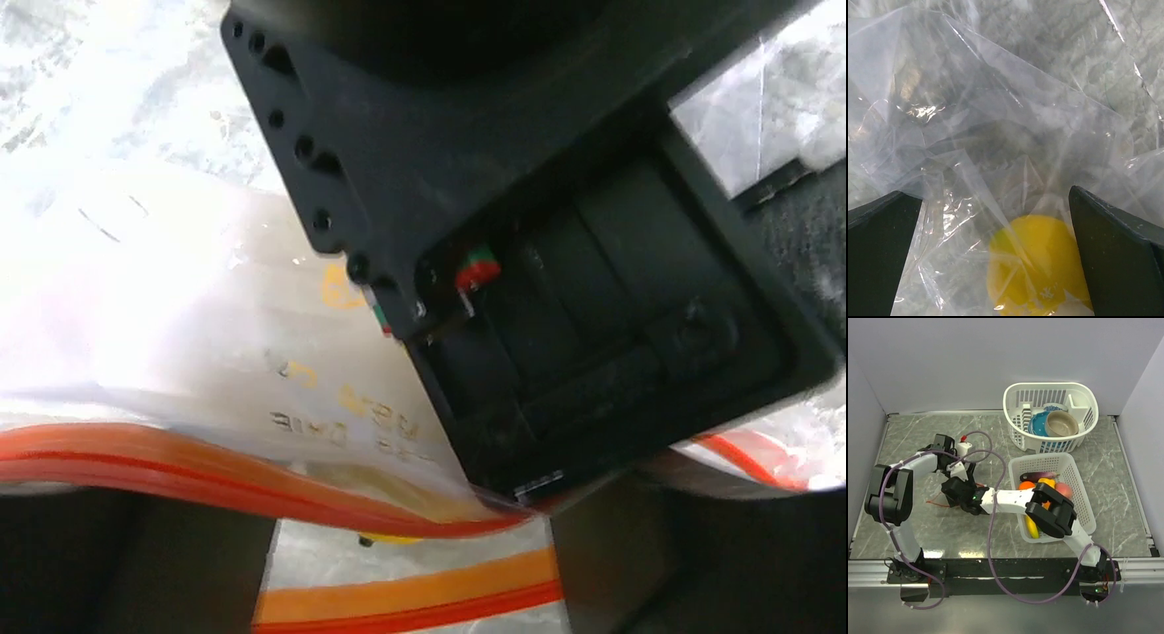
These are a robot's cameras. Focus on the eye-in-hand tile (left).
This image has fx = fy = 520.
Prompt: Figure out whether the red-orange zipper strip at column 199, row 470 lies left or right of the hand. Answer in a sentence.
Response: I'm going with left.

